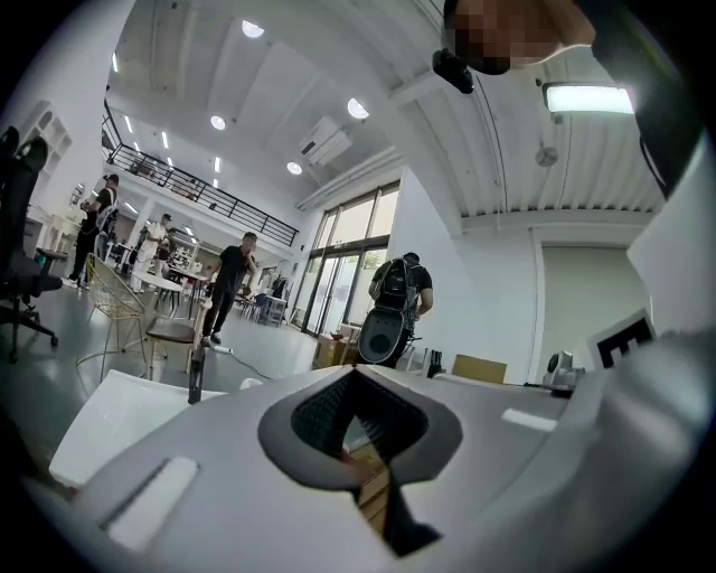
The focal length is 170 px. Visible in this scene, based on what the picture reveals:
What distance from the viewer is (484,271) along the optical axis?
6.080ft

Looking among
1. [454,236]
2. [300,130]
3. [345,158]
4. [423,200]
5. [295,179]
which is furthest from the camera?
[295,179]

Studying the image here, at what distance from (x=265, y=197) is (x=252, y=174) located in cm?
106.7

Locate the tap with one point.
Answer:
[196,375]

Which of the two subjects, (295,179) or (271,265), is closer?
(295,179)

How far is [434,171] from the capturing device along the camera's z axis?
1.355 m

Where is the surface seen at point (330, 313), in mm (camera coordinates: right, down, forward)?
(-523, 785, 4131)

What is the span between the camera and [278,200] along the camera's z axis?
230.89 inches

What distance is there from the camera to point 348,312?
3719mm

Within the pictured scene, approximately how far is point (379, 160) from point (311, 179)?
2.812 meters

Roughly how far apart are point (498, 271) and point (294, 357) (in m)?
3.102

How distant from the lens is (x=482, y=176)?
1.399 meters

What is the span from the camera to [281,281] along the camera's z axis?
5.146 metres

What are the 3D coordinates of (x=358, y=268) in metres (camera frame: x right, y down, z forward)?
(0.161, -0.337, 3.923)

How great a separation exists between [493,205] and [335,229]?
436.5 centimetres

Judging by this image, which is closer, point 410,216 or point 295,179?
point 410,216

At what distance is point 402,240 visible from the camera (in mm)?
2939

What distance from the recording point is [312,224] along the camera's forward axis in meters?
5.847
